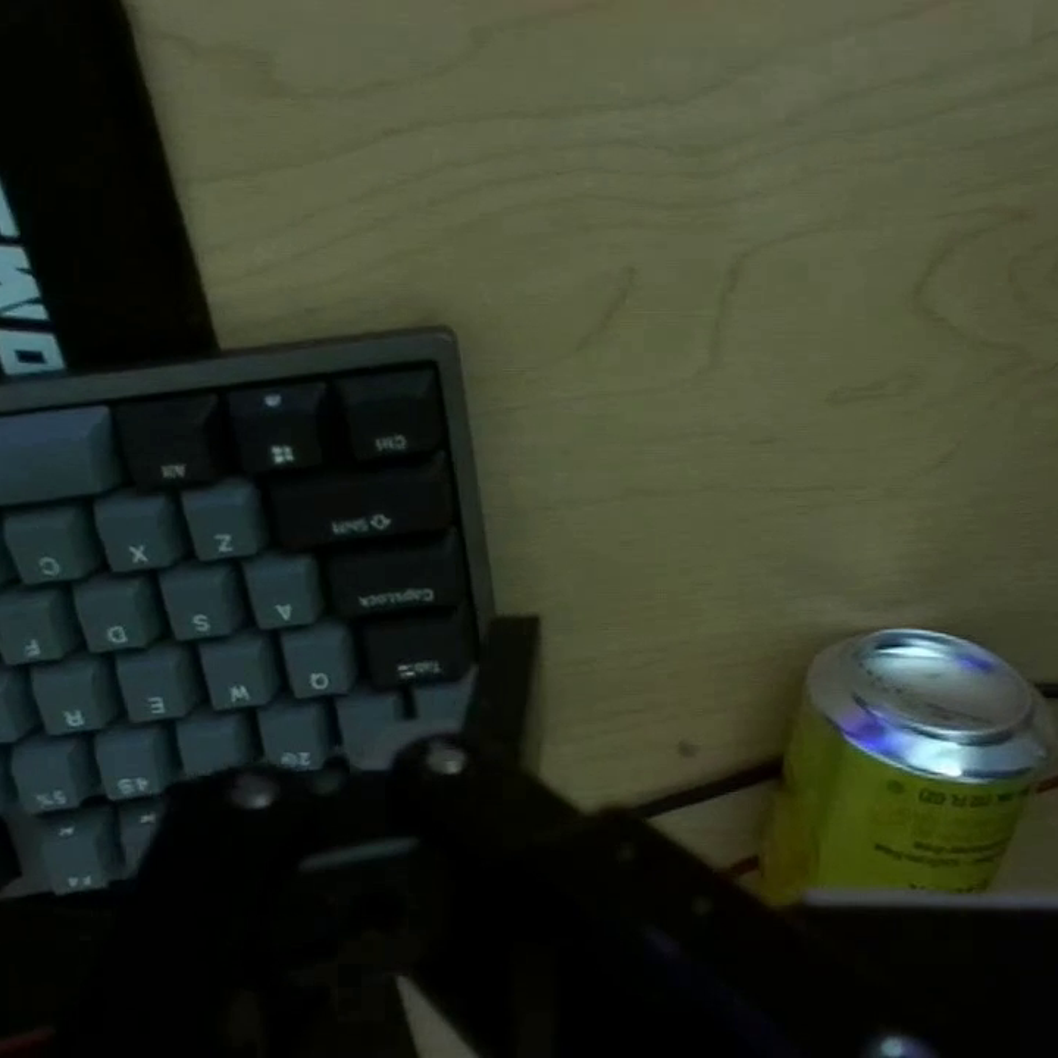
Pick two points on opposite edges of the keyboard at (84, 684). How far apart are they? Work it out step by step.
Real size: about 13.1 cm
Edge pixels: (45, 380), (111, 884)
Size in pixels = sqrt((111 - 45)^2 + (884 - 380)^2) = 508 px
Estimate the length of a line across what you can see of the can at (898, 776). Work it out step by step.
Real size: about 6.3 cm
Edge pixels: (785, 749), (1022, 807)
Size in pixels = sqrt((1022 - 785)^2 + (807 - 749)^2) = 244 px
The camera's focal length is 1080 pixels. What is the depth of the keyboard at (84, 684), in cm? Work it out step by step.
Depth = focal length * real size / size in pixels = 1080 * 13.1 / 508 = 27.9 cm
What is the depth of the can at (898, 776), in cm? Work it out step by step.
Depth = focal length * real size / size in pixels = 1080 * 6.3 / 244 = 27.9 cm
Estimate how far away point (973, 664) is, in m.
0.305
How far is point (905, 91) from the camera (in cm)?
26.2
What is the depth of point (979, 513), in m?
0.313
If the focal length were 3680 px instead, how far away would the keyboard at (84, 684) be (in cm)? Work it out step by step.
Depth = focal length * real size / size in pixels = 3680 * 13.1 / 508 = 94.9 cm
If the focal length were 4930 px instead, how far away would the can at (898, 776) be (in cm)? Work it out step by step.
Depth = focal length * real size / size in pixels = 4930 * 6.3 / 244 = 127.3 cm
